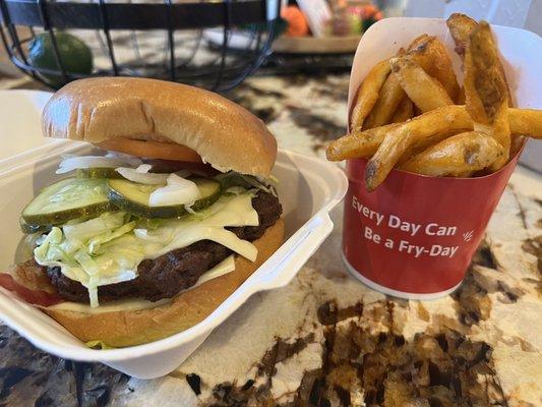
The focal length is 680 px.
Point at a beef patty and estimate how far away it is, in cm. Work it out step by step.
Position in the image: (171, 265)
Edges: (67, 299), (281, 212)
Size in pixels = sqrt((281 - 67)**2 + (299 - 212)**2) = 231 px
Actual size ~ 10.1 cm
Distance from the camera = focal length * actual size / size in pixels = 680 * 10.1 / 231 = 29.7 cm
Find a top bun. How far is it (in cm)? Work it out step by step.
Position in the image: (162, 120)
Edges: (50, 100), (276, 142)
Size in pixels = sqrt((276 - 50)**2 + (142 - 100)**2) = 230 px
Actual size ~ 10.4 cm
Distance from the camera = focal length * actual size / size in pixels = 680 * 10.4 / 230 = 30.7 cm
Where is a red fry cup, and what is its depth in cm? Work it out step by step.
Position in the image: (426, 207)
Edges: (394, 294), (493, 27)
Size in pixels = sqrt((493 - 394)**2 + (294 - 27)**2) = 285 px
Actual size ~ 13.9 cm
Distance from the camera = focal length * actual size / size in pixels = 680 * 13.9 / 285 = 33.2 cm
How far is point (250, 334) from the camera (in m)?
0.32
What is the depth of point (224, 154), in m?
0.31
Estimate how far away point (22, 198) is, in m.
0.35
